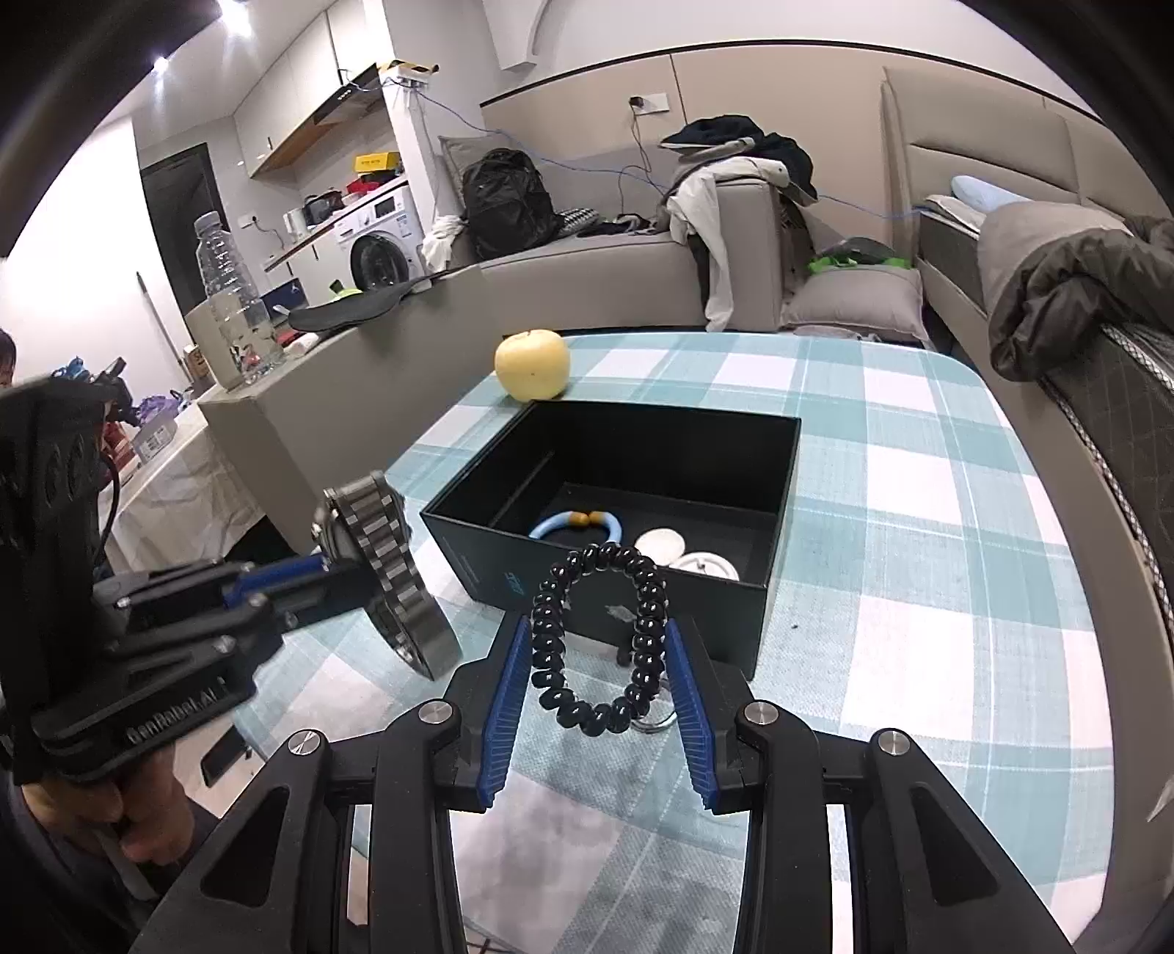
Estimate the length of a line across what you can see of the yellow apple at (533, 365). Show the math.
Actual span ~ 7.3 cm
Edge pixels: (494, 365), (569, 365)
Span in pixels = 569 - 494 = 75 px
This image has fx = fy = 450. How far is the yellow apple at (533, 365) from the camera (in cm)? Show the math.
Depth = focal length * actual span / span in pixels = 450 * 7.3 / 75 = 43.8 cm
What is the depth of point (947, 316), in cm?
95.4
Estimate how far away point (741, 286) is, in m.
1.196
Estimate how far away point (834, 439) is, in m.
0.320
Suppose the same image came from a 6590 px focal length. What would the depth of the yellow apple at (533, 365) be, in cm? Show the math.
Depth = focal length * actual span / span in pixels = 6590 * 7.3 / 75 = 641.4 cm
